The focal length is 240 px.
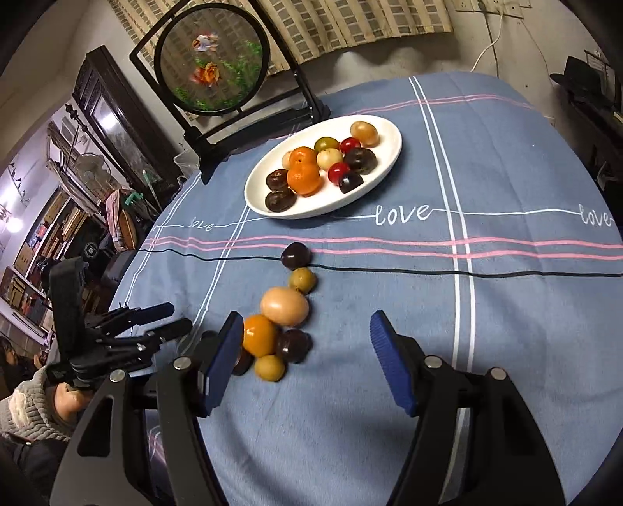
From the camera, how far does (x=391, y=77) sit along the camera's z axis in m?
0.811

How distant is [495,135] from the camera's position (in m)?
0.228

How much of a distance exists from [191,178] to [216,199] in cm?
26.4

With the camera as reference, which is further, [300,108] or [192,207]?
[192,207]

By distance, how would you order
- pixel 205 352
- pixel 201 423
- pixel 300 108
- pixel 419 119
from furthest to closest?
pixel 300 108, pixel 419 119, pixel 201 423, pixel 205 352

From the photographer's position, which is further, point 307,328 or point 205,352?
point 307,328

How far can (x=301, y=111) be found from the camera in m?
0.465

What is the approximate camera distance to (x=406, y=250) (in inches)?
8.57

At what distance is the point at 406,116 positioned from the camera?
1.113ft

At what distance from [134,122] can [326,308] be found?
1742 millimetres

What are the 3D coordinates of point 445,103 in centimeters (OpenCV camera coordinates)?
(24.5, -27.0, 31.3)

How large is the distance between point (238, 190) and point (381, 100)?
1.164ft

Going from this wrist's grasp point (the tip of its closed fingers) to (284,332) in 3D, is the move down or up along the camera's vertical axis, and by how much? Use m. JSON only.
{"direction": "down", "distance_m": 0.035}

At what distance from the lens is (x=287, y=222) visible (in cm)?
32.9

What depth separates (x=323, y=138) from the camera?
1.144 feet

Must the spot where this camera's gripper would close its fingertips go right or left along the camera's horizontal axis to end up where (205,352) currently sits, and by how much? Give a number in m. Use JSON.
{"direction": "left", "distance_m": 0.041}

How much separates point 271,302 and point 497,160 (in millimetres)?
314

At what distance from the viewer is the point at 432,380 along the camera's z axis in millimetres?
65

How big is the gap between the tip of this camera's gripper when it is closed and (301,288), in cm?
10.7

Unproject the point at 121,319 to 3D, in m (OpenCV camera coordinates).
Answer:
(-0.221, 0.077, 0.210)

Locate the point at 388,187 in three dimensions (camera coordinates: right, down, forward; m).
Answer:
(0.099, -0.082, 0.276)

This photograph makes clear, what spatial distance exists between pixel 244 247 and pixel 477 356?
0.312 m

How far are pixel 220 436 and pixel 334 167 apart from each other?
343mm

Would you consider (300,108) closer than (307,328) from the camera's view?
No

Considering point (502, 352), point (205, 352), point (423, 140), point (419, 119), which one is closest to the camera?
point (205, 352)

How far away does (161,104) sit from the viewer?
1157mm

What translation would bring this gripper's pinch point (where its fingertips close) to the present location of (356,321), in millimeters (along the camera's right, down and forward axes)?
(41, 24, 75)
